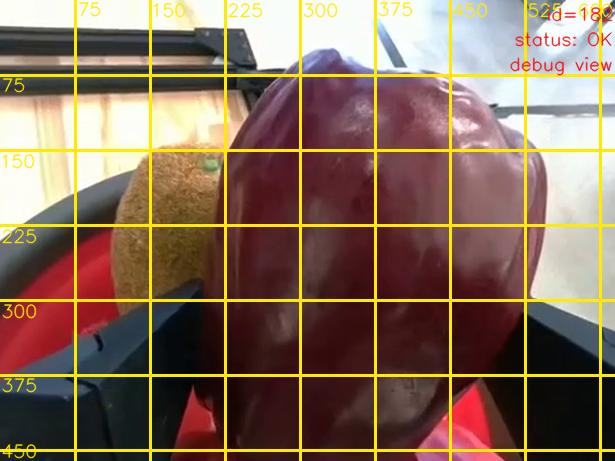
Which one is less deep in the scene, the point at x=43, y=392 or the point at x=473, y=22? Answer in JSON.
{"answer": "point at x=43, y=392"}
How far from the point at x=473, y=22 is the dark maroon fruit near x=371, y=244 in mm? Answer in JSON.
{"answer_mm": 2905}
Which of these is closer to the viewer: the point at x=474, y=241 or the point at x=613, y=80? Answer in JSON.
{"answer": "point at x=474, y=241"}
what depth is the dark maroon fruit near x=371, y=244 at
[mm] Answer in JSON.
{"answer_mm": 67}
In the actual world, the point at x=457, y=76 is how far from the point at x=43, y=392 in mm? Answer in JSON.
{"answer_mm": 2415}
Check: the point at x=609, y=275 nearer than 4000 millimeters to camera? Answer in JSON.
{"answer": true}
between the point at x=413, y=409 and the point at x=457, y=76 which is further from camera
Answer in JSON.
{"answer": "point at x=457, y=76"}
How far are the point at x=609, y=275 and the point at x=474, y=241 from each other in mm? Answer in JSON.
{"answer_mm": 2095}
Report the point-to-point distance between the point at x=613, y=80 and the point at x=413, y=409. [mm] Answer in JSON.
{"answer_mm": 3302}
